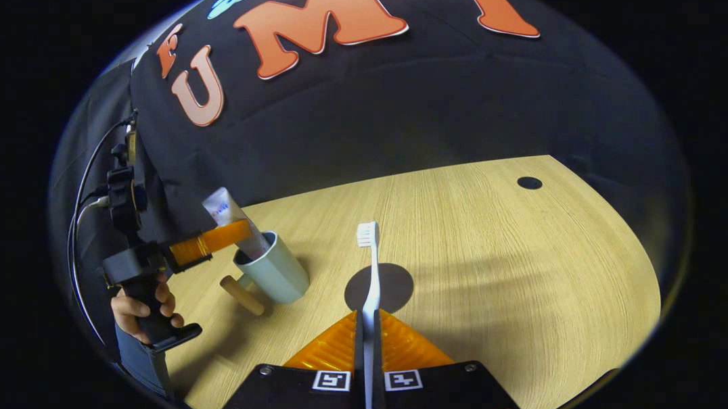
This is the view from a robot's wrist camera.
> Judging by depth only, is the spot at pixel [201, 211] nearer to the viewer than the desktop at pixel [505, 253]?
No.
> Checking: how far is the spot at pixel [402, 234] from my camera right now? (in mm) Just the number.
379
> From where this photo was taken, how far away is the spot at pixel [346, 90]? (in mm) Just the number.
434
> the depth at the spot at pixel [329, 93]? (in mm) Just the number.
446
